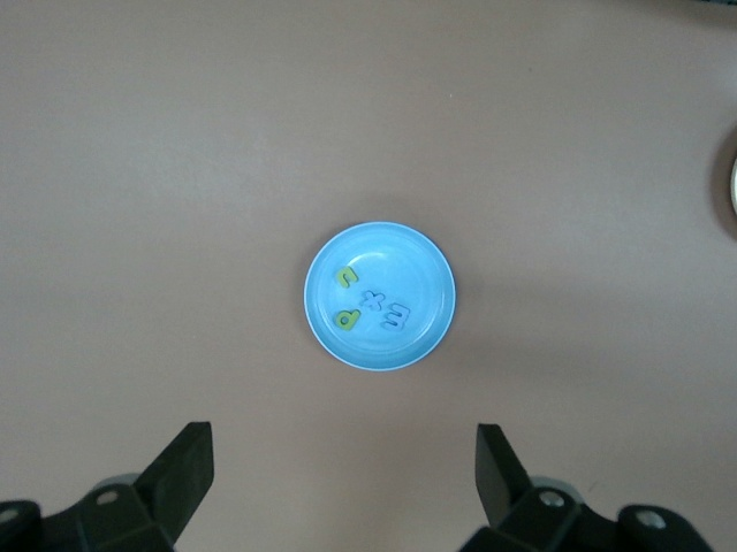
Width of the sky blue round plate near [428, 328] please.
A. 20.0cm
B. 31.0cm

A

